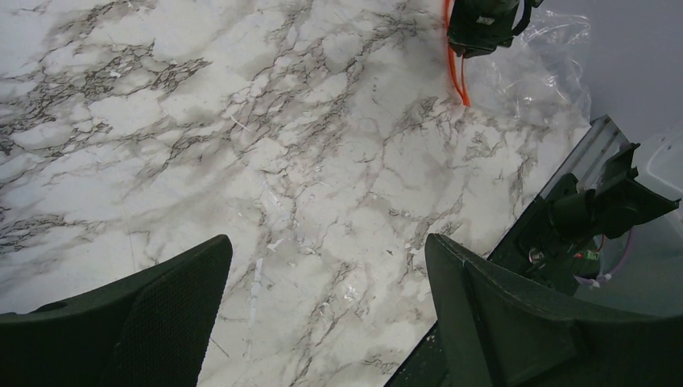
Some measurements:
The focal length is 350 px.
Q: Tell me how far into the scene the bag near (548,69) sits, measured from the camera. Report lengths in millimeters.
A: 652 millimeters
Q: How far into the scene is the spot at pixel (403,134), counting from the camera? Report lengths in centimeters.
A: 45.3 centimeters
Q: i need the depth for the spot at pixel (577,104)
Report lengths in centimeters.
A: 65.5 centimeters
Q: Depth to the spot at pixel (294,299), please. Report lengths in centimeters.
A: 33.2 centimeters
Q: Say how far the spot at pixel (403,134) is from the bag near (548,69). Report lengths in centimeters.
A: 40.1 centimeters
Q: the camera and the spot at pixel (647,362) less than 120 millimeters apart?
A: Yes
